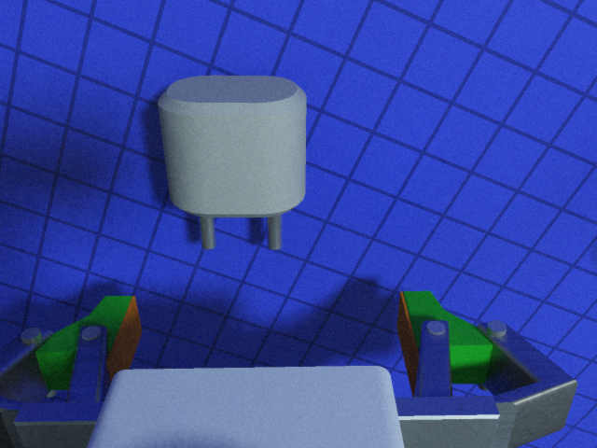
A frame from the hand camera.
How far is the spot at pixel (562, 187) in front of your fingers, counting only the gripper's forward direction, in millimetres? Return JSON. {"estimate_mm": 22}
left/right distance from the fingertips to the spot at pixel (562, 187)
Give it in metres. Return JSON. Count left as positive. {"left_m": -0.086}
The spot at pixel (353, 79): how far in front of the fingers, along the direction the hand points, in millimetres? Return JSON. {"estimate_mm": 23}
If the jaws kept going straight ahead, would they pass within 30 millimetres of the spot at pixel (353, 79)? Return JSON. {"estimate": false}
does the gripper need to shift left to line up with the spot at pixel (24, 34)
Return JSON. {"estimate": true}
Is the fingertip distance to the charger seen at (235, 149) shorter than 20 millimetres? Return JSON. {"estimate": false}
